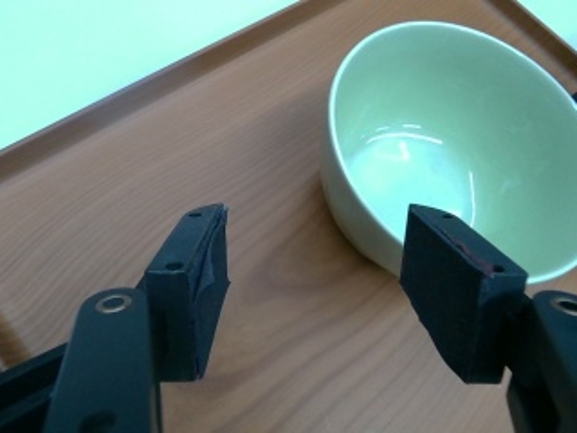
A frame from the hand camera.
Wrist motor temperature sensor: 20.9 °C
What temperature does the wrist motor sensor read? The wrist motor sensor reads 20.9 °C.
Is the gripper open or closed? The gripper is open.
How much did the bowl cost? The photo can't show what the bowl cost.
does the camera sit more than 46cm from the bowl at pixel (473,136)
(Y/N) N.
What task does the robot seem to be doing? Possibly reaching to pick up a bowl.
